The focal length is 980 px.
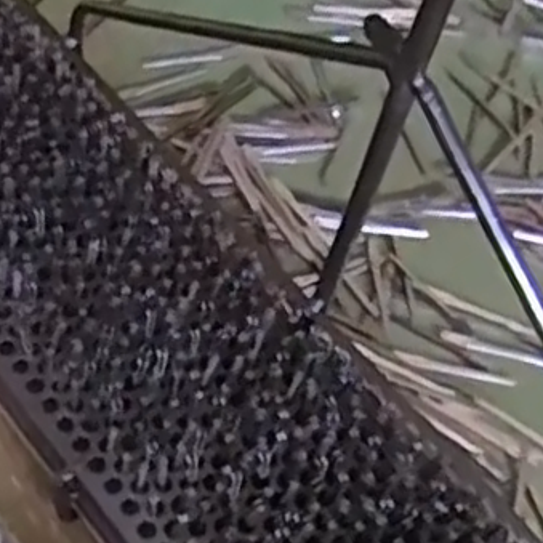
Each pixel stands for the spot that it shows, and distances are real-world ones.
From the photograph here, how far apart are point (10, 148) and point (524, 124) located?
339mm

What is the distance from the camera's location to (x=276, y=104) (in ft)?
2.088

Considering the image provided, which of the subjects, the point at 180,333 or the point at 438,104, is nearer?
the point at 438,104

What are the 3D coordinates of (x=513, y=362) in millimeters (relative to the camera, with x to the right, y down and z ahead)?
(131, 50, 554)

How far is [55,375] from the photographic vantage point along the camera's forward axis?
0.436 meters

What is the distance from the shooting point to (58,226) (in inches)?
18.29

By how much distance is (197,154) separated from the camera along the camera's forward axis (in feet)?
1.956

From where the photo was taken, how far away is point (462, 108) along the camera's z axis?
656mm

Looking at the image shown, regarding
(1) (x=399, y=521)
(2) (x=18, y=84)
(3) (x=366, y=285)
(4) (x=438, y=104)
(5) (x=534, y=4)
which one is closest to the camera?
(4) (x=438, y=104)

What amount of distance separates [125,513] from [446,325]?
0.231 metres

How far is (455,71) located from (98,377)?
0.356m

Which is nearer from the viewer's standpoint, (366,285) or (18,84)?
(18,84)

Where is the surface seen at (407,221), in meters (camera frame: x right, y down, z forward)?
(0.079, -0.029, 0.592)

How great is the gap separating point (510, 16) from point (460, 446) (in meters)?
0.329

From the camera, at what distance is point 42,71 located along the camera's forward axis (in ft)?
1.692

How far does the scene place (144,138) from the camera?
508 millimetres

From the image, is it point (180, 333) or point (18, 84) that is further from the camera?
point (18, 84)

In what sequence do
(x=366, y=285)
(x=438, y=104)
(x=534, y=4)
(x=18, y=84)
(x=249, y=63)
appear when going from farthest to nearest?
1. (x=534, y=4)
2. (x=249, y=63)
3. (x=366, y=285)
4. (x=18, y=84)
5. (x=438, y=104)

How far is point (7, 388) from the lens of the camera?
43.7 centimetres

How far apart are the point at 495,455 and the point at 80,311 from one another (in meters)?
0.231

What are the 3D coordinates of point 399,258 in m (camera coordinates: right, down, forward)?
(0.073, -0.007, 0.582)

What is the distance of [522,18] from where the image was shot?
70.4 cm
